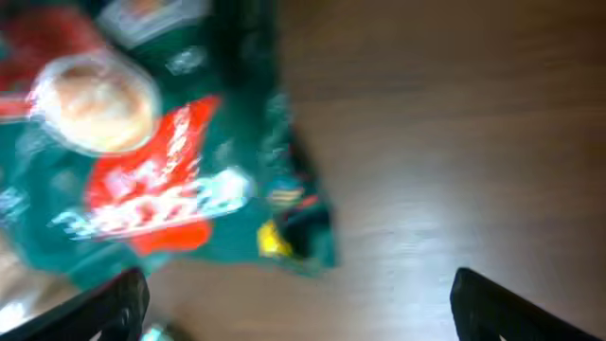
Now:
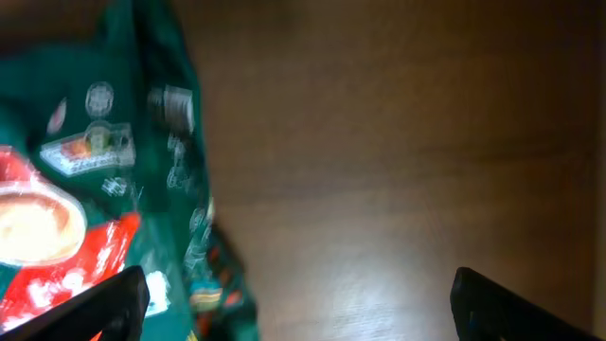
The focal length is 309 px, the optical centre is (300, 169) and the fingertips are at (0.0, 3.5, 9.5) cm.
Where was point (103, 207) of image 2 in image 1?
[180, 86]
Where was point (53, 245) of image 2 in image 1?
[124, 132]
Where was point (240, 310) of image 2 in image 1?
[316, 213]
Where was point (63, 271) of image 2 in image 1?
[139, 161]
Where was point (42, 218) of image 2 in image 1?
[112, 99]
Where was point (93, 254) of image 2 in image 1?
[168, 143]
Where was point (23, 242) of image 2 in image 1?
[95, 128]
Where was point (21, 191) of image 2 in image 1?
[87, 68]
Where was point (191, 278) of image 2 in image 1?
[266, 174]
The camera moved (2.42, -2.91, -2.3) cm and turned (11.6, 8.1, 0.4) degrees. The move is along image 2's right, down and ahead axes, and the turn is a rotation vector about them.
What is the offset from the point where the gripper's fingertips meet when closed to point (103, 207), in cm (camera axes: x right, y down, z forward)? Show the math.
In image 1: (180, 86)
Lens distortion: small
Without the rotation = (180, 86) rotated by (-11.6, -8.1, -0.4) degrees = (131, 148)
Disparity in y = 148 − 207 = -59 px
Pixels from centre = 148 − 169 = -21 px
Depth = (focal length × move down − pixels from centre × move ahead) / disparity = (309 × (-2.91) − (-21) × (-2.3)) / (-59) = (-899.19 − 48.3) / (-59) = -947.49 / (-59) = 16.1 cm
Right of the camera = (x − centre x) × depth / focal length = (103 − 300) × 16.1 / 309 = -10.3 cm
Down from the camera = (y − centre y) × depth / focal length = (207 − 169) × 16.1 / 309 = 2.0 cm
Offset = (right, down, depth) − fingertips = (-10.3, 2.0, 16.1) − (0.0, 3.5, 9.5) = (-10.3, -1.5, 6.6) cm
Would the fingertips close on that exact spot? no
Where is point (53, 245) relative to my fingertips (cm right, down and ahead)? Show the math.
In image 1: (124, 132)
Lens distortion: small
Without the rotation = (124, 132) rotated by (-11.6, -8.1, -0.4) degrees = (61, 196)
Disparity in y = 196 − 245 = -49 px
Pixels from centre = 196 − 169 = 27 px
Depth = (focal length × move down − pixels from centre × move ahead) / disparity = (309 × (-2.91) − 27 × (-2.3)) / (-49) = (-899.19 − (-62.1)) / (-49) = -837.09 / (-49) = 17.1 cm
Right of the camera ≈ -13.9 cm
Down from the camera ≈ 4.3 cm
Offset = (right, down, depth) − fingertips = (-13.9, 4.3, 17.1) − (0.0, 3.5, 9.5) = (-13.9, 0.8, 7.6) cm
Would the fingertips close on that exact spot? no
